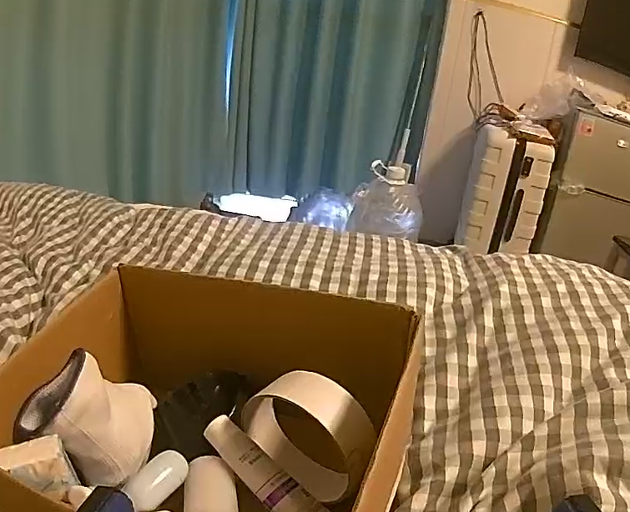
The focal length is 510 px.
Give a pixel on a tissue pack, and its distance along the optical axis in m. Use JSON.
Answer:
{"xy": [32, 464], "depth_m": 0.228}

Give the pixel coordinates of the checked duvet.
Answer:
(552, 420)

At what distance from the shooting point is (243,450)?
284 millimetres

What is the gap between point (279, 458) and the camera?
0.282m

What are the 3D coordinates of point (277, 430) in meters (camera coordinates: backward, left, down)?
(-0.287, 0.022, 0.102)

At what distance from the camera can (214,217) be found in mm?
569

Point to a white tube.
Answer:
[279,488]

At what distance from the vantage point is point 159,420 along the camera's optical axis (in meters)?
0.311

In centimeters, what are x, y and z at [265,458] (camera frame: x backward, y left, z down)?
(-28.2, 3.0, 11.7)

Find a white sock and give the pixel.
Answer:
[103,420]

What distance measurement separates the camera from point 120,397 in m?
0.295

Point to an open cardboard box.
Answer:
[260,321]

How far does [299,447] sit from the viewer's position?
0.287 metres

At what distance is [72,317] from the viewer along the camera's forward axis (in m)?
0.310

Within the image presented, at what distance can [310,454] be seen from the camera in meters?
0.282

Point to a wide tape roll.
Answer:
(320, 420)
